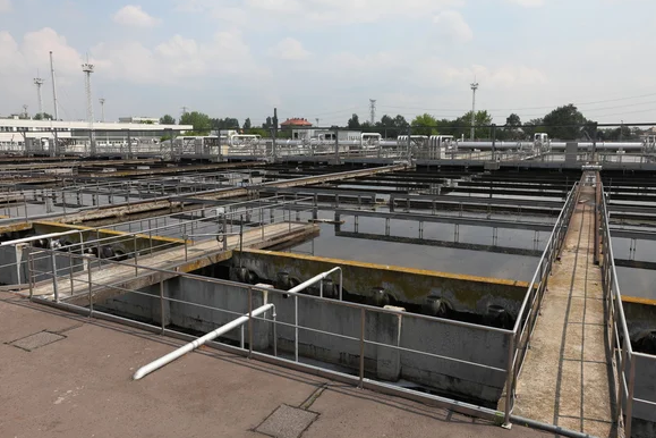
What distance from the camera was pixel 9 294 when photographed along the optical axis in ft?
32.7

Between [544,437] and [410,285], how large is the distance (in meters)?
7.41

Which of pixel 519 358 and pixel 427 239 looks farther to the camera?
pixel 427 239

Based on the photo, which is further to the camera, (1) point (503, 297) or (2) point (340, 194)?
(2) point (340, 194)

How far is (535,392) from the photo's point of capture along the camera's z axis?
21.2 feet

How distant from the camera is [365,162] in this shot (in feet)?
144

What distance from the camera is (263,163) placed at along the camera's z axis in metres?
46.7

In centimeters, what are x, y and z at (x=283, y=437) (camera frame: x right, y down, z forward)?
(-45, 221, 518)

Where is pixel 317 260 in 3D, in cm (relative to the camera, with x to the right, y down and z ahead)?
(-27, 111, 1374)

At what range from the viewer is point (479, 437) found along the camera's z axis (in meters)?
5.14

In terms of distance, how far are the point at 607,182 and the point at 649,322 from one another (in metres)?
24.0

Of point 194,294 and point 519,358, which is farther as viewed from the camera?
point 194,294

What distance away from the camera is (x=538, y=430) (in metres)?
5.27

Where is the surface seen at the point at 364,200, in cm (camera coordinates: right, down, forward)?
(179, -93, 2528)

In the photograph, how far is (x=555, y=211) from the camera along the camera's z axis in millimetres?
21229

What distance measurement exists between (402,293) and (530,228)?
6743 mm

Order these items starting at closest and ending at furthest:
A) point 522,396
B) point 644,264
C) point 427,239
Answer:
1. point 522,396
2. point 644,264
3. point 427,239

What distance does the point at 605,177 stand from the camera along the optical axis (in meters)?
32.9

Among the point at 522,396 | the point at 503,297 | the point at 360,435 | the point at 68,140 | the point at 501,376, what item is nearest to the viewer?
the point at 360,435

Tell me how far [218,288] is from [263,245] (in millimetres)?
3670

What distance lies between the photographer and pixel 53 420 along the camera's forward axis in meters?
5.54

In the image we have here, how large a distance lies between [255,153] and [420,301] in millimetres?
40853

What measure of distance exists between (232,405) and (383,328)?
5.44m
